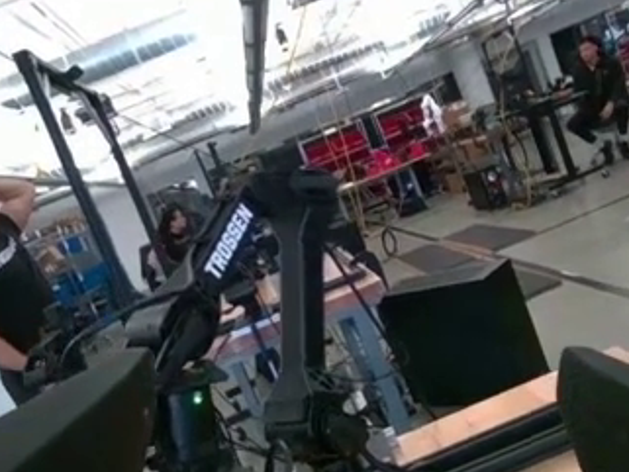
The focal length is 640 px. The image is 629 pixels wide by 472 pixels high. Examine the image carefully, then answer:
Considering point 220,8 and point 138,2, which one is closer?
point 138,2

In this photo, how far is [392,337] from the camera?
2.777 metres

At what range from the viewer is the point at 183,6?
15.915 feet

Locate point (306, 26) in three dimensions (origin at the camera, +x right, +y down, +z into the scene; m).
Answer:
(-0.062, -1.660, 5.115)

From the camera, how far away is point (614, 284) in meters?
3.483

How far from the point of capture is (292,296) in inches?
27.46

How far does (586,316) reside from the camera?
126.45 inches

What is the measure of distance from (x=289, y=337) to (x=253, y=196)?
158mm

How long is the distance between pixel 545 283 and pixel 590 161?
98.38 inches

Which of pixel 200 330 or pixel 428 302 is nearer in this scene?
pixel 200 330

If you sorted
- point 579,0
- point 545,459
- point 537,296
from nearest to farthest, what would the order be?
point 545,459 < point 537,296 < point 579,0

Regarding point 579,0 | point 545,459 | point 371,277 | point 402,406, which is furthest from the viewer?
point 579,0

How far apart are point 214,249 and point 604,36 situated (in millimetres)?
5704

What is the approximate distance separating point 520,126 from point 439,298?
3434 mm

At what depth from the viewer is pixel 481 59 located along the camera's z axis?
17.917 ft

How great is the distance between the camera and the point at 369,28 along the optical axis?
5191mm

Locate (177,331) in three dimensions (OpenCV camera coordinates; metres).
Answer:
(-0.119, 0.084, 0.549)

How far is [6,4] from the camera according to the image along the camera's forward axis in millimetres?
3991

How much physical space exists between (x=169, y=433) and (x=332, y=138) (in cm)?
503.4

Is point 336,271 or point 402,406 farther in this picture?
point 402,406

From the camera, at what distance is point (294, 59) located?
5.178 meters

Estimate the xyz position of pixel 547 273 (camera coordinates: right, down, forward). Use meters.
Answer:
(1.531, 0.247, 4.161)

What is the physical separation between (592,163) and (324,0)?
2.925 m
